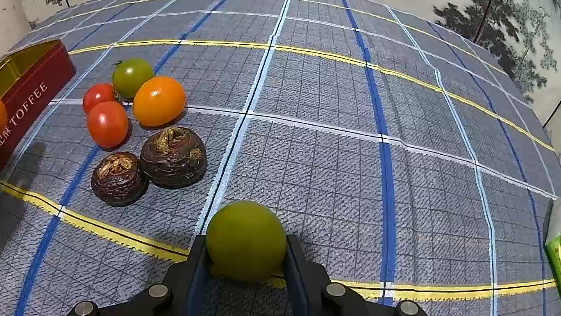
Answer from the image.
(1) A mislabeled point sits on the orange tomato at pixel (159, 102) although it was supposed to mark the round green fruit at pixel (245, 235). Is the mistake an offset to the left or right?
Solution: Left
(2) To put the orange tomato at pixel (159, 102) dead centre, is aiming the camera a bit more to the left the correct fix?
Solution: Yes
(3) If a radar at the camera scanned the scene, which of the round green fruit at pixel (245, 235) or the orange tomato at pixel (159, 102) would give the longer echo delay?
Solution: The orange tomato
